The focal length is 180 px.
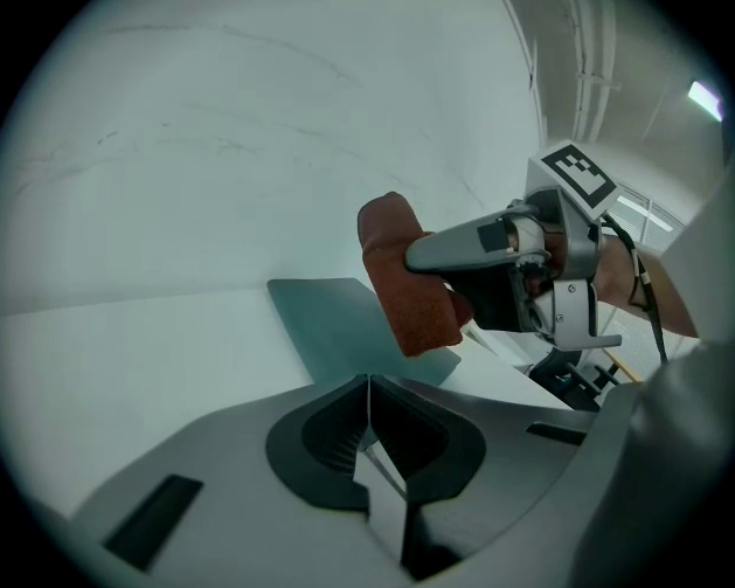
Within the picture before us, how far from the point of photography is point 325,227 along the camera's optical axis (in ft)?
0.825

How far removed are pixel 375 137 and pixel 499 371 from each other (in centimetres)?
40.7

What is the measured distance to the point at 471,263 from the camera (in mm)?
113

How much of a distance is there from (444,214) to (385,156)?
0.259 m

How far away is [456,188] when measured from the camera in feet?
1.357

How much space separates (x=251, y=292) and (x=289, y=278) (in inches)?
2.31

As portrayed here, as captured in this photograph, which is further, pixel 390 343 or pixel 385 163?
pixel 385 163

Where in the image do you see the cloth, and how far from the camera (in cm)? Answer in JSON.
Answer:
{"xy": [403, 289], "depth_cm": 13.6}

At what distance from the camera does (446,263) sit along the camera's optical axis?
0.122 m

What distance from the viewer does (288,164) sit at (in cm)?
17.7

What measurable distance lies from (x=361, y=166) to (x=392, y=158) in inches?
2.64

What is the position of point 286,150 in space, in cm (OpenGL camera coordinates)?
(-9.7, 17.3, -16.7)

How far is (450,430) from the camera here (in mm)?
53

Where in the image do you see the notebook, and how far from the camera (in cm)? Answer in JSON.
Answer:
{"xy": [326, 329], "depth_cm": 18.5}

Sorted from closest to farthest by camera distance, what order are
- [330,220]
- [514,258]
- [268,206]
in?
[514,258] → [268,206] → [330,220]

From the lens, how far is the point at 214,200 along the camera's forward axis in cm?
14.6

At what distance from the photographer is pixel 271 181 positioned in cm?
17.6

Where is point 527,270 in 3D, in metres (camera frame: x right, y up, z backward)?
(0.125, 0.019, -0.110)

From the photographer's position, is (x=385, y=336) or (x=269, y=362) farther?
(x=385, y=336)
